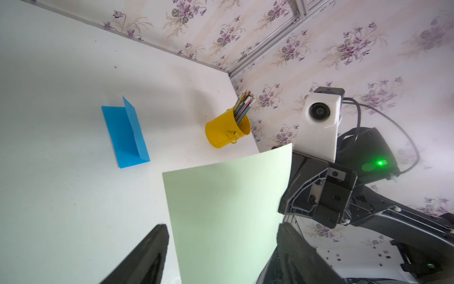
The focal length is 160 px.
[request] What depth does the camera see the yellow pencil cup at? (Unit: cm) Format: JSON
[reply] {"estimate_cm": 47.7}
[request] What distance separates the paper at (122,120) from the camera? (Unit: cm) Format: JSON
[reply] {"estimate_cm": 32.4}
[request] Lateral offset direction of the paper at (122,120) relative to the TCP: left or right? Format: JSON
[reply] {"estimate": "left"}
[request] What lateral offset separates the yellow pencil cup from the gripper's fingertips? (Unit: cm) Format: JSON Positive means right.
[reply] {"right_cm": -0.4}
